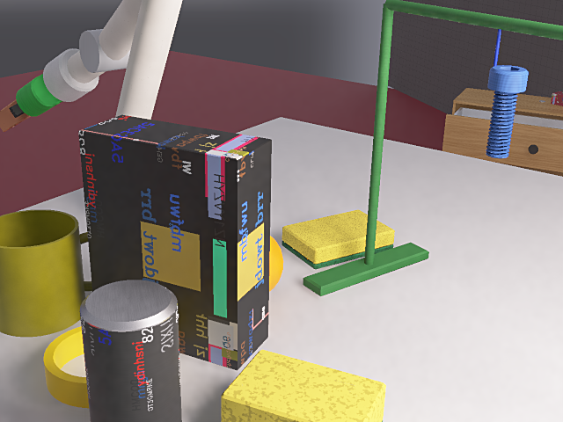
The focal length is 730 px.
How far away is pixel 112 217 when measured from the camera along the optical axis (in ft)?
2.098

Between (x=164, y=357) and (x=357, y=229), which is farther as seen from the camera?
(x=357, y=229)

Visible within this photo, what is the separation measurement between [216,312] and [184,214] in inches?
3.55

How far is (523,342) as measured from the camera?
2.265 ft

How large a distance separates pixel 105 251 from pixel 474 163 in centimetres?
70.5

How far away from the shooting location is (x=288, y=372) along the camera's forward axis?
1.870 ft

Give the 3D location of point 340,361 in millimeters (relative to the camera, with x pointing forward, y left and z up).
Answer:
(655, -53, -135)

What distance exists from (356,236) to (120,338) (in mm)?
416

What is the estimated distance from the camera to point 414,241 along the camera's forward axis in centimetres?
89.4

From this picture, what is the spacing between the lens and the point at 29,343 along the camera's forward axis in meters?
0.671

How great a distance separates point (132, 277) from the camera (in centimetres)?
65.4

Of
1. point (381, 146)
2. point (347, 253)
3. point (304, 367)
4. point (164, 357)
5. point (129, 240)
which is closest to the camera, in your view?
point (164, 357)

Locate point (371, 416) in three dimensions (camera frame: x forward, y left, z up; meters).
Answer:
(0.531, -0.065, -0.149)

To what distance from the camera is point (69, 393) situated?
1.918ft

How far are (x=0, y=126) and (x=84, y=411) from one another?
26.45 inches

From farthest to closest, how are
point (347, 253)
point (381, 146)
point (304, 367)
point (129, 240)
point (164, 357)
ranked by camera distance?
1. point (347, 253)
2. point (381, 146)
3. point (129, 240)
4. point (304, 367)
5. point (164, 357)

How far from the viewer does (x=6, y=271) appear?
0.654m

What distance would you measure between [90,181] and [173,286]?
11.6cm

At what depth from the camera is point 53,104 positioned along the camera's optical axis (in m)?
1.021

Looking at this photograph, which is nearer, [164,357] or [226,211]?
[164,357]

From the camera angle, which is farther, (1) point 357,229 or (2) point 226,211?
(1) point 357,229

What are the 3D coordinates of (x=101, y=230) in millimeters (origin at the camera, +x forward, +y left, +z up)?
(651, 160, -18)

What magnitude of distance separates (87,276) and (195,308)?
0.685ft
